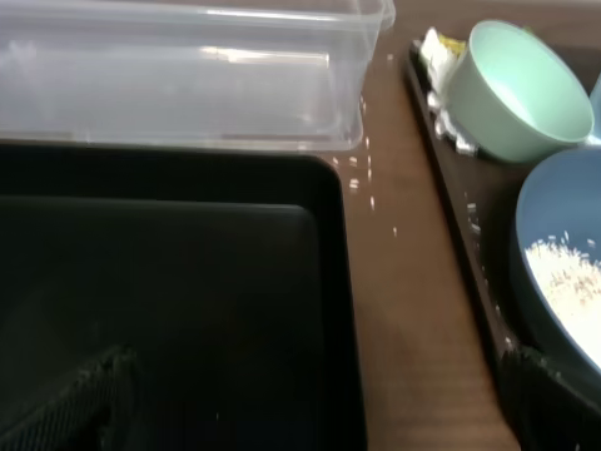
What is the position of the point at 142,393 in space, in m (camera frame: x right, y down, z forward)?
(-0.076, 0.081, 0.198)

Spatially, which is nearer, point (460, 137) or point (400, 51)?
point (460, 137)

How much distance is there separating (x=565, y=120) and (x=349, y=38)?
0.20 metres

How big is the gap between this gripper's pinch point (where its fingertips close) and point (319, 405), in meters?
0.12

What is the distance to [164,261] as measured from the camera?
0.24 m

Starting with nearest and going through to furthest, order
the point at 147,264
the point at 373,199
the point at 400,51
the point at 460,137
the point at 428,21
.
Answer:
the point at 147,264, the point at 373,199, the point at 460,137, the point at 400,51, the point at 428,21

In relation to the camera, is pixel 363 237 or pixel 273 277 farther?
pixel 363 237

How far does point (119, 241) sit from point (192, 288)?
5.6 cm

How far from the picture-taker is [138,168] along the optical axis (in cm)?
25.5

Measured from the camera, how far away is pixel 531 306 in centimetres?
20.4

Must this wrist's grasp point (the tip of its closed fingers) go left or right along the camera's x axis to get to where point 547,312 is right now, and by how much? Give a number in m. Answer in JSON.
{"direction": "right", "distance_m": 0.114}

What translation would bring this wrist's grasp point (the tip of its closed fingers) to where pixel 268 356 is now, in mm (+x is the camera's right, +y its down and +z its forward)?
(-20, 34, 118)

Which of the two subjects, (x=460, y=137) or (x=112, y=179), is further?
(x=460, y=137)

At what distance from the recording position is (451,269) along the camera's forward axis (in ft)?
0.84

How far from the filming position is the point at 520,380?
8.7 cm

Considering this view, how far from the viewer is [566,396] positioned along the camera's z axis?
7.1 centimetres

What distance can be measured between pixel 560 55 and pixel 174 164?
429 millimetres

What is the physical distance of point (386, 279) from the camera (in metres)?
0.25

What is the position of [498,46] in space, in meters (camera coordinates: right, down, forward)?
(0.166, -0.149, 0.330)

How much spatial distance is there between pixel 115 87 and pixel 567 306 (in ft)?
1.16

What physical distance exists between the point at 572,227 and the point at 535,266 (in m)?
0.05

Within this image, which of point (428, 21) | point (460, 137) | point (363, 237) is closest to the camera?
point (363, 237)

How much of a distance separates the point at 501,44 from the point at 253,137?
220 mm

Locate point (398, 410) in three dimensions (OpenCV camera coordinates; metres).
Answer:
(0.050, 0.093, 0.203)

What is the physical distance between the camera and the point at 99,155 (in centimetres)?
24.9

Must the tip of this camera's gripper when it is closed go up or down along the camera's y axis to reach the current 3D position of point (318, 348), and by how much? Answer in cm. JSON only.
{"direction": "down", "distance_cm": 3.2}

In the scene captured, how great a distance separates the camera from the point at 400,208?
0.933 feet
